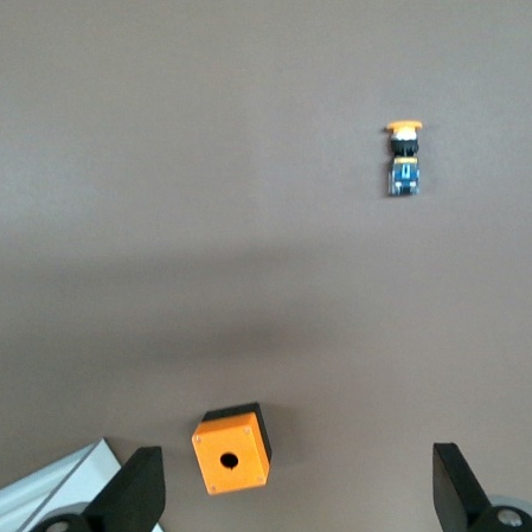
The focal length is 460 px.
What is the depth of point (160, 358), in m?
0.57
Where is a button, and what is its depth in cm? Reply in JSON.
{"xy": [404, 161], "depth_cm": 49.5}
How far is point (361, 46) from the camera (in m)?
0.50
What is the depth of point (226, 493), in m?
0.61
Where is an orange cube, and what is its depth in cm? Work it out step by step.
Location: (231, 449)
Edges: (224, 412), (239, 490)
Span in pixels = √((239 − 224)² + (490 − 412)²) = 79 px
Physical span ≈ 9.2 cm
Distance from the camera = focal length × physical span ÷ span in pixels = 460 × 9.2 ÷ 79 = 53.6 cm
